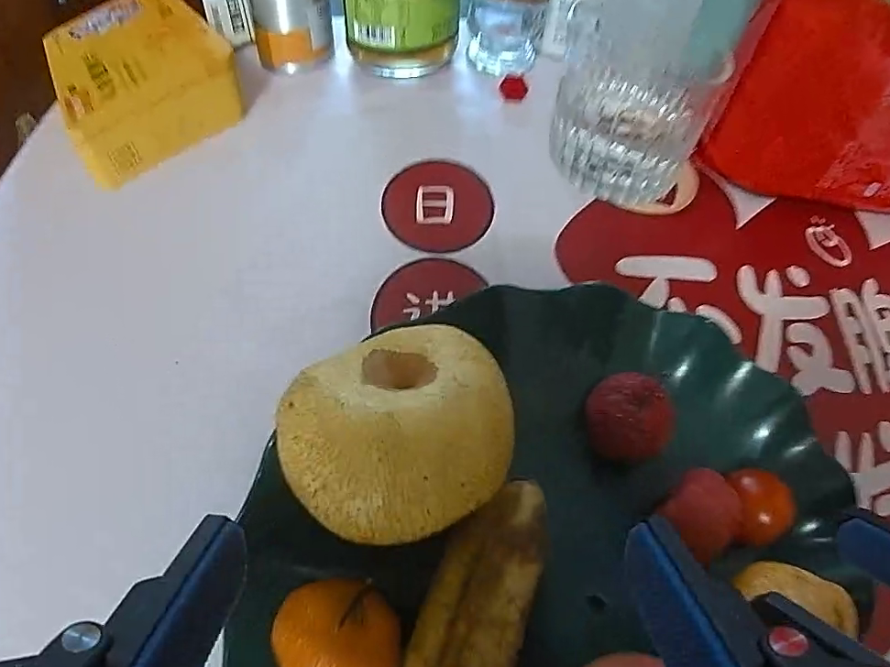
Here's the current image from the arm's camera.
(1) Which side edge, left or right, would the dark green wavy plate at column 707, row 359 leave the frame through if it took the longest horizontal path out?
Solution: left
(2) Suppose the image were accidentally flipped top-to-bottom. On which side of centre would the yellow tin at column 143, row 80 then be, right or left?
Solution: left
